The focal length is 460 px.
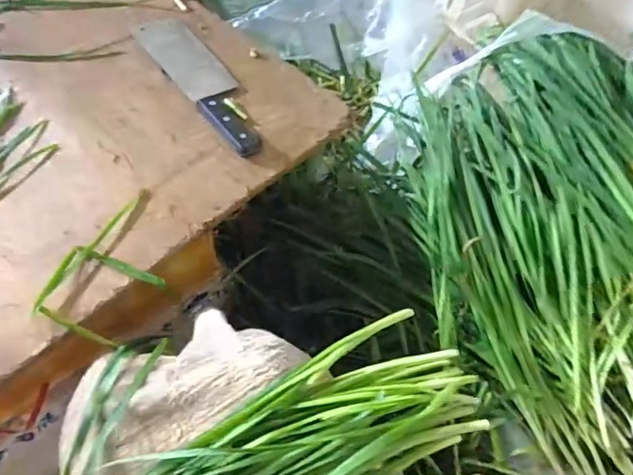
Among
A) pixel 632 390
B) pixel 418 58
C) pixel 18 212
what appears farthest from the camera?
pixel 418 58

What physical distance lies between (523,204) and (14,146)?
1.850 feet

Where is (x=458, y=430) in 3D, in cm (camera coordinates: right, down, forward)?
(10.1, 14.0, 34.5)

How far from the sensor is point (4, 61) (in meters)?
0.542

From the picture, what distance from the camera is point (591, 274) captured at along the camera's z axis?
0.508m

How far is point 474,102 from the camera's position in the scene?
0.601 m

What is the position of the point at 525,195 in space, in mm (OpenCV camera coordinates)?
(221, -45, 531)

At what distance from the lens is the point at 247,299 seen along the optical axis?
0.648 m

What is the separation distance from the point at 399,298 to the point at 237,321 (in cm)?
23.3

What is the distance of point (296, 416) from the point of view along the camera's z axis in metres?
0.307

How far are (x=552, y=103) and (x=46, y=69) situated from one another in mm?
614

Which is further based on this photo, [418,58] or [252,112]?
[418,58]

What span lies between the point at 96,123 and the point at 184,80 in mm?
119

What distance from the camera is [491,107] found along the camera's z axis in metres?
0.588

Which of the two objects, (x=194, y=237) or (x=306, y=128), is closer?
(x=194, y=237)

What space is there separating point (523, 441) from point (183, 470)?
392 mm

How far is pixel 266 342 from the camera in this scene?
0.367 metres

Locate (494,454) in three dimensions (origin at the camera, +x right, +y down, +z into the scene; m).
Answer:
(0.190, 0.236, 0.524)

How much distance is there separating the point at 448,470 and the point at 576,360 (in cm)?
18.0

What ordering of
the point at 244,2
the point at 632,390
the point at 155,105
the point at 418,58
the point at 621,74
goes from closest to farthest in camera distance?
1. the point at 632,390
2. the point at 155,105
3. the point at 621,74
4. the point at 418,58
5. the point at 244,2

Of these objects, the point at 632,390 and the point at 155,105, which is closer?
the point at 632,390

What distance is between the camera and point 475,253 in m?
0.529

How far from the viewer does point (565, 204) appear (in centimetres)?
53.0
